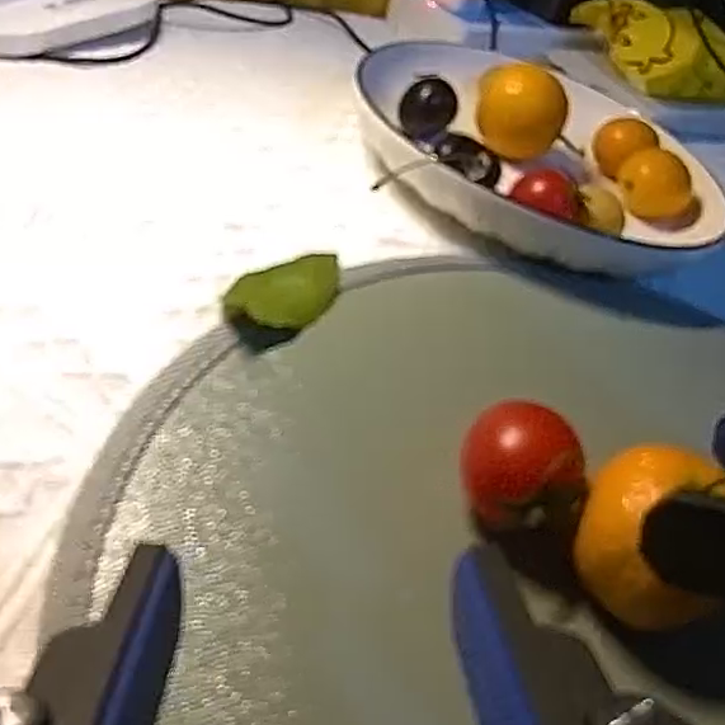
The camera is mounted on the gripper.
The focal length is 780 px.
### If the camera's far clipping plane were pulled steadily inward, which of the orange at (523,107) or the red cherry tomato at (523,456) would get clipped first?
the orange

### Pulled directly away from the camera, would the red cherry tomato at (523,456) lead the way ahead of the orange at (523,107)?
no

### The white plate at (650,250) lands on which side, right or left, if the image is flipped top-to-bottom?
right

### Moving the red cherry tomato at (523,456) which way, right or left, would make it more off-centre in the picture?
right

